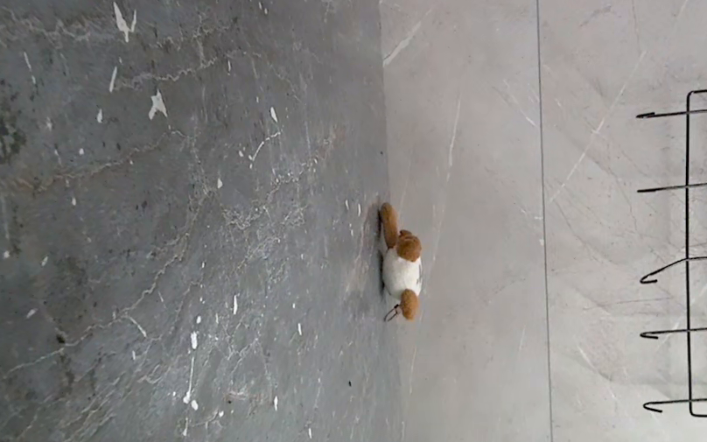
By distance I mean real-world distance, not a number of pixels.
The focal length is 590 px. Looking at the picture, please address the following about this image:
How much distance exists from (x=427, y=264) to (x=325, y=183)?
0.362 meters

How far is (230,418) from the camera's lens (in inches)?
8.63

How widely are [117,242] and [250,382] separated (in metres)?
0.102

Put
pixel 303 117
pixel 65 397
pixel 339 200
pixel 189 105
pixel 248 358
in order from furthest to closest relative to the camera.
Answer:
pixel 339 200 → pixel 303 117 → pixel 248 358 → pixel 189 105 → pixel 65 397

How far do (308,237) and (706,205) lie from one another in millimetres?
534

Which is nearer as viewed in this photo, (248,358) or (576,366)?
(248,358)

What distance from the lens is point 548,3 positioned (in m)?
0.703

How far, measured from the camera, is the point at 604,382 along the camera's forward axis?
2.259ft

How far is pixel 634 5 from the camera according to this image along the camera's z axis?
0.684 meters

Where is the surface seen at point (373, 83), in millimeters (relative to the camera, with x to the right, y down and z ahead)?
(21, -126, 611)

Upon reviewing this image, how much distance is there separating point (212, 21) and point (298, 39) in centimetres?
12.0

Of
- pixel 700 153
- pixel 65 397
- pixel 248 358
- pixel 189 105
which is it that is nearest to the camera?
pixel 65 397

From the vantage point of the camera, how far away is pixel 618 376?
685 millimetres

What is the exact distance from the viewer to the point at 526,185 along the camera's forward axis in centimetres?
70.6

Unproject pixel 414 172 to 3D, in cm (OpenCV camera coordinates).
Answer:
(7.5, -5.2, 72.9)

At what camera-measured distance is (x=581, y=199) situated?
693 millimetres

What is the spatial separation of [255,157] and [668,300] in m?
0.587

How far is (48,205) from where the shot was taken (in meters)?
0.135

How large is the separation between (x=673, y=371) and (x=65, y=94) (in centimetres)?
71.7

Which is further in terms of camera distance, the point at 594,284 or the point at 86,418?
the point at 594,284

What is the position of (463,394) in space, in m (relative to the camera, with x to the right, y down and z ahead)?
(0.139, 0.206, 0.722)

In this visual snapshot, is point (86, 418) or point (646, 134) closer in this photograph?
point (86, 418)

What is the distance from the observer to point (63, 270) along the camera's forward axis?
0.138m
